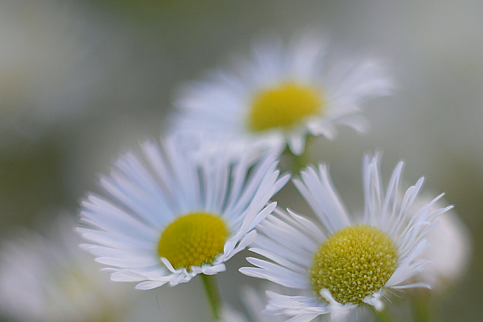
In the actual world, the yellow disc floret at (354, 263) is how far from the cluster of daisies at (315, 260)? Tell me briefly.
I get 0.3 cm.
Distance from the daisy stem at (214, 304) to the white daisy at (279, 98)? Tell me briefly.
roughly 2.5 cm
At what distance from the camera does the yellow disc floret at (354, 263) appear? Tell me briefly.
I'd estimate 6.2 cm.
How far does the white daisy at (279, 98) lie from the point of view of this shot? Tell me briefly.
Roughly 8.1 cm from the viewpoint.
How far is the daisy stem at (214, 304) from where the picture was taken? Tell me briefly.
6.5 cm, roughly.
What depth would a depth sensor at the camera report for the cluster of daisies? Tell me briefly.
6.4 cm, roughly.
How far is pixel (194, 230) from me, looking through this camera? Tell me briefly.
Looks like 6.7 cm.
